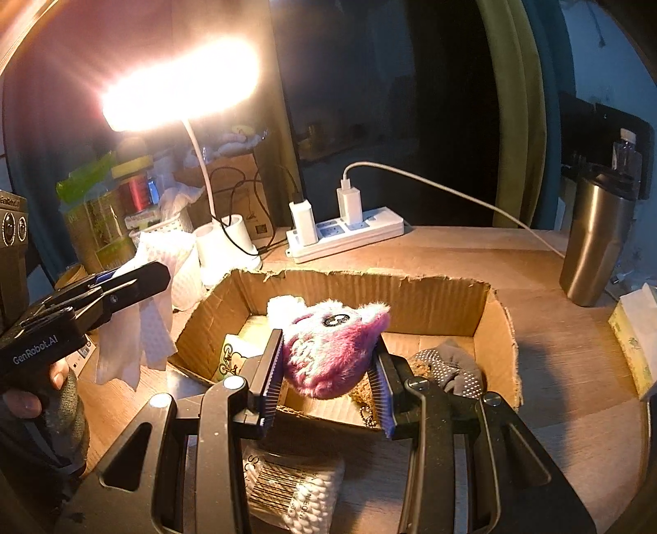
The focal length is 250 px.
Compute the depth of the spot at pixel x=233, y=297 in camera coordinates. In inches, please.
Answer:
10.4
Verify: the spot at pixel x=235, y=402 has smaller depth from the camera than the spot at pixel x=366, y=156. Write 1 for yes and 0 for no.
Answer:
1
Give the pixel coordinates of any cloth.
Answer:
x=140, y=341
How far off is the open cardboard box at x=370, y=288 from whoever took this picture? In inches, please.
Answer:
8.6
